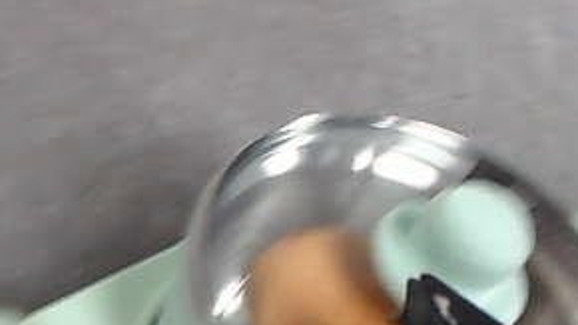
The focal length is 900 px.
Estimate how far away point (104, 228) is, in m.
0.463
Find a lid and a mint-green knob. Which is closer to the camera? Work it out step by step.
Lid: at (323, 170), depth ≈ 33.7 cm
Mint-green knob: at (469, 234), depth ≈ 27.0 cm
Depths: 27.0 < 33.7
Answer: mint-green knob
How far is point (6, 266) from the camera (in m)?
0.433
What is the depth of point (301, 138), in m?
0.333
